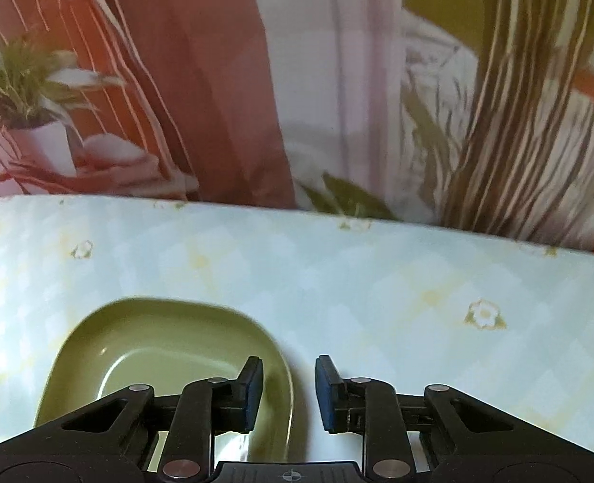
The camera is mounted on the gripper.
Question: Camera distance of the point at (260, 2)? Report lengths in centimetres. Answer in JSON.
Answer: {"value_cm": 20}

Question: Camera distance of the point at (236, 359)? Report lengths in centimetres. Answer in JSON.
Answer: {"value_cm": 17}

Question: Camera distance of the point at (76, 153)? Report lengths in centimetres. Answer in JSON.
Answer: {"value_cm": 37}

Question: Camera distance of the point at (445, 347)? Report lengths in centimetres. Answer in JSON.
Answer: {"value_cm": 18}

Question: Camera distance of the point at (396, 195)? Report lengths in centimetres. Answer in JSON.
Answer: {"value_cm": 30}

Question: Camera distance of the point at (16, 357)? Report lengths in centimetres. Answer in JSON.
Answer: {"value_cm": 21}

